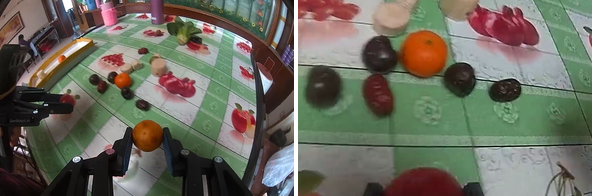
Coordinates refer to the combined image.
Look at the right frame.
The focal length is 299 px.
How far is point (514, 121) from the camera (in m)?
0.232
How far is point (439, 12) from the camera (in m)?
0.267
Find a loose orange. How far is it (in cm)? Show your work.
Pixel: (425, 53)
Endpoints: (399, 53), (447, 53)
Apparent size = 447 - 399 = 48 px
True size ≈ 3.5 cm
Distance from the camera = focal length × true size / apparent size = 299 × 3.5 / 48 = 21.8 cm
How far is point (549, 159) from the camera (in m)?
0.224
